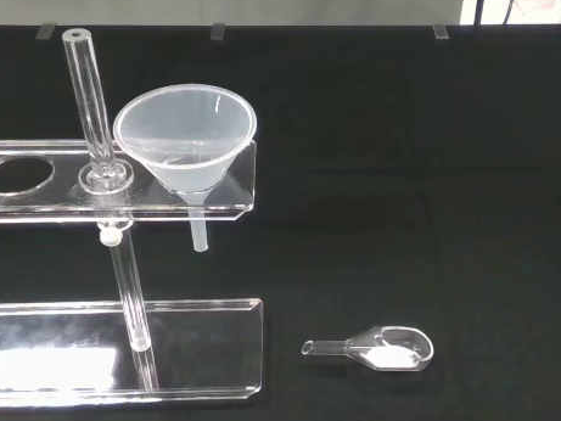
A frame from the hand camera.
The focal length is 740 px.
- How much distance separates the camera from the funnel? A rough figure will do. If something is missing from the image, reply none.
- Around 51 centimetres
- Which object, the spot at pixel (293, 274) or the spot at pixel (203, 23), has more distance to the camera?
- The spot at pixel (203, 23)
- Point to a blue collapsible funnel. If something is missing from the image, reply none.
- none
